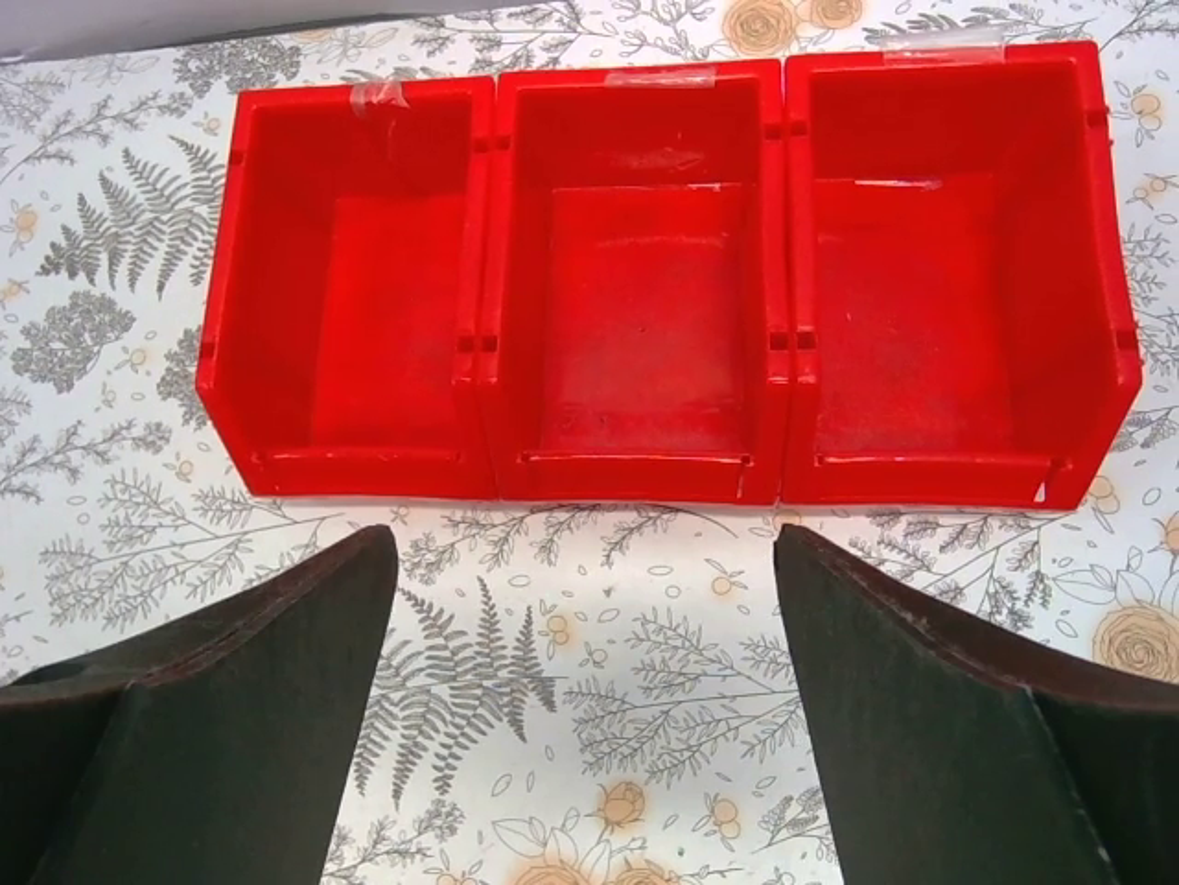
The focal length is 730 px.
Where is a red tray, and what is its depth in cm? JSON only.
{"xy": [677, 284], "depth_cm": 36.2}
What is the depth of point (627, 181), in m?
0.369
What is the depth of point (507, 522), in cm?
35.1
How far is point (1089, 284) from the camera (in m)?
0.271
